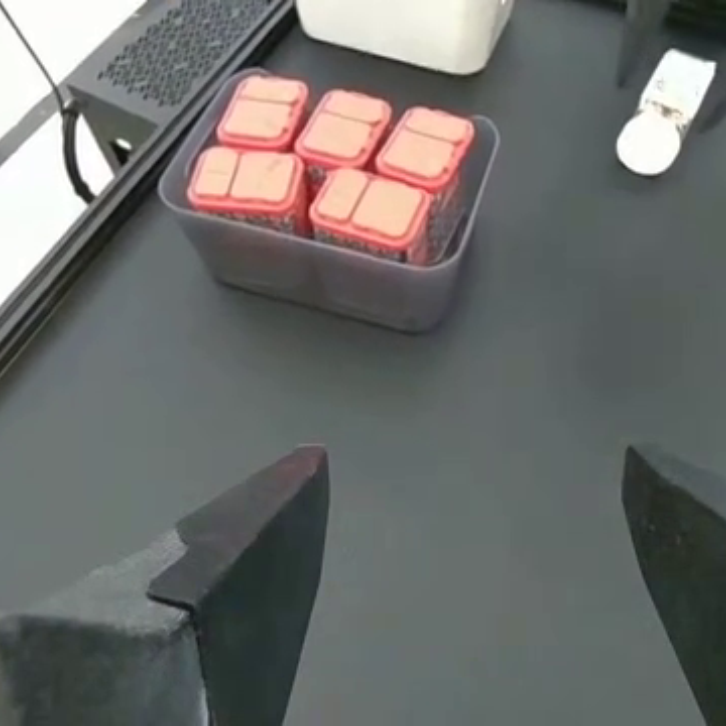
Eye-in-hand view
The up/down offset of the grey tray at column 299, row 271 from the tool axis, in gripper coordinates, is 28 mm down.
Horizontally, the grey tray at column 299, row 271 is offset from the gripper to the left.
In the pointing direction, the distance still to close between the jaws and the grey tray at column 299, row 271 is 318 mm.
